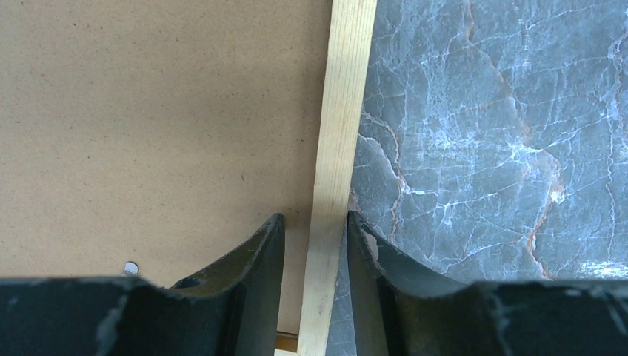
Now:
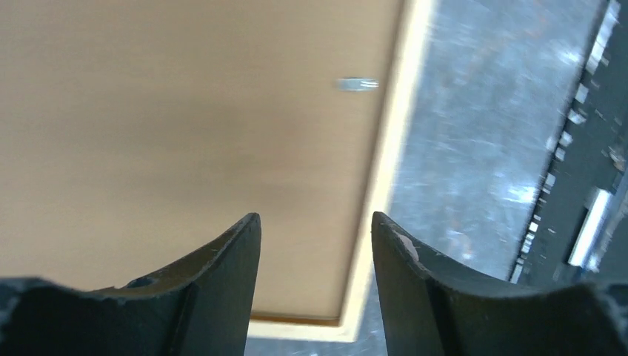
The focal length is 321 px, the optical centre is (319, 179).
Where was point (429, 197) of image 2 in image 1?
[468, 80]
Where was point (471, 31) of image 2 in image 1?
out of view
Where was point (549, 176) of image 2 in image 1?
out of view
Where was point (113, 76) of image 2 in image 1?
out of view
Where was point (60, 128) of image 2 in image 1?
out of view
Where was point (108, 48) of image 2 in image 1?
out of view
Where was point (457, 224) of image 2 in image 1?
[531, 133]
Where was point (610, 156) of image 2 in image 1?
out of view
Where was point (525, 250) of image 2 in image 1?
out of view
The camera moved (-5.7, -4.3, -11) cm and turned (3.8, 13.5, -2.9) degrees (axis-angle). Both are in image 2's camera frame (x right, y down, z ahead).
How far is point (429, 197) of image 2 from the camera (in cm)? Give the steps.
Same point in image 1: (468, 80)
Lens distortion: small
With the camera's turn undone = (468, 80) rotated by (-3.8, -13.5, 2.9) degrees = (386, 115)
Parallax in y = 115 - 197 = -82 px
Pixels from centre = 115 - 179 = -64 px
Depth = (focal length × move down - pixels from centre × move ahead) / parallax = (321 × (-4.3) - (-64) × (-11)) / (-82) = (-1380.3 - 704) / (-82) = -2084.3 / (-82) = 25.4 cm
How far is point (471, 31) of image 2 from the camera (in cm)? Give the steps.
Same point in image 1: out of view, so can't triangulate
Estimated depth ≈ 21.5 cm
